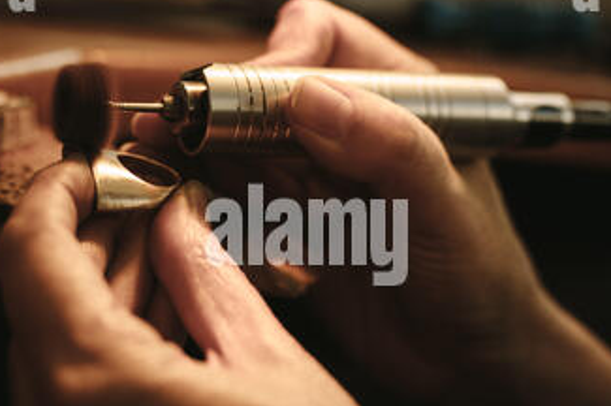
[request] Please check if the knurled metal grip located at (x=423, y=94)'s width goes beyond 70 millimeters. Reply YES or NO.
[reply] NO
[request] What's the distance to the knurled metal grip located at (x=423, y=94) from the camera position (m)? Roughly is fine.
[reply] 0.32 meters
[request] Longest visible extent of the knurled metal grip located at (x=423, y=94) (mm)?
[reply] 98 millimeters
